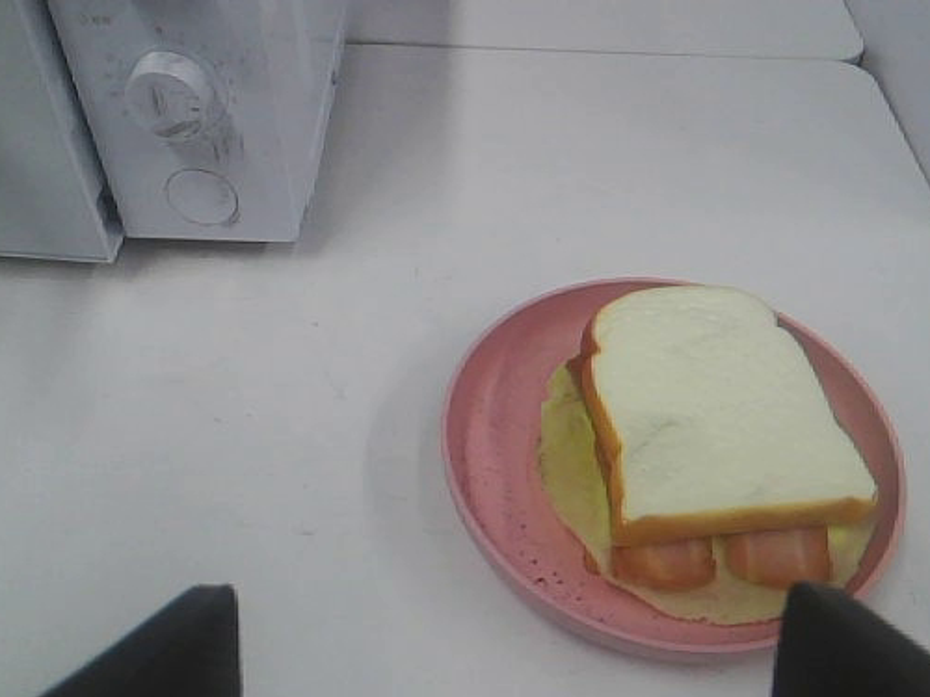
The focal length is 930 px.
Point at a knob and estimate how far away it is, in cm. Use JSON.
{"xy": [170, 93], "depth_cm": 42.6}
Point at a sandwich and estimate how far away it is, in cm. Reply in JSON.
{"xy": [707, 482], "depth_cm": 37.6}
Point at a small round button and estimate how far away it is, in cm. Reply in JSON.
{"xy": [199, 196], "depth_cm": 48.8}
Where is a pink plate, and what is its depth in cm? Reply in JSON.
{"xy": [497, 391], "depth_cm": 45.5}
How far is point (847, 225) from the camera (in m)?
0.573
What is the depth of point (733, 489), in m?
0.375
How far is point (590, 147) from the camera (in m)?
0.613
